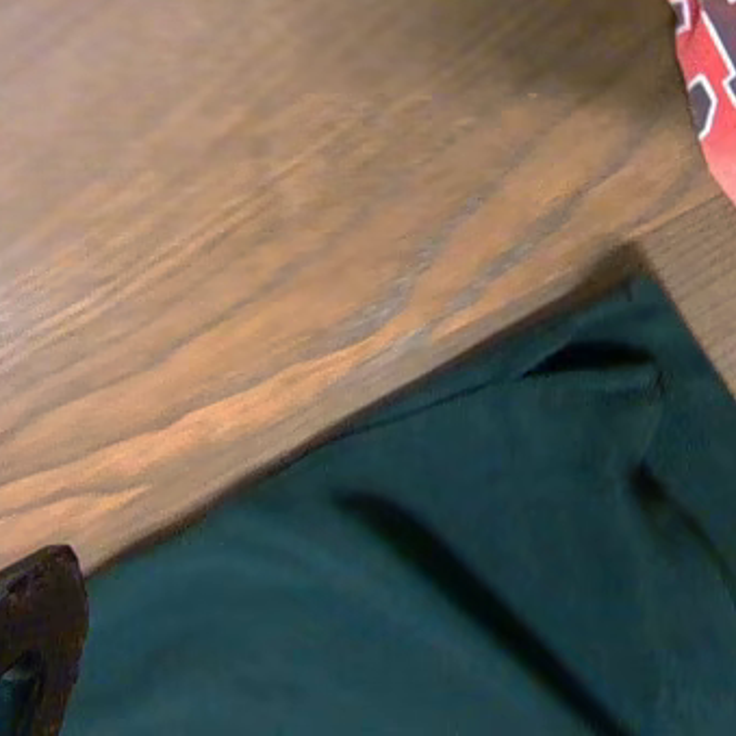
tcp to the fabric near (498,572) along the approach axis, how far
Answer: About 0.125 m along the axis.
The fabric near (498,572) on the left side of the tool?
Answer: No
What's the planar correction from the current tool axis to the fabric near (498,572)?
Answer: You'd move 0.025 m to the right and 0.110 m down.
